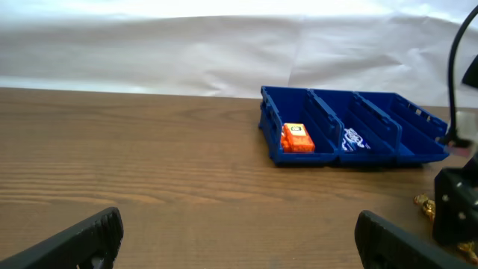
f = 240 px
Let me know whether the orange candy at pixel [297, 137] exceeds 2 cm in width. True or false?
True.
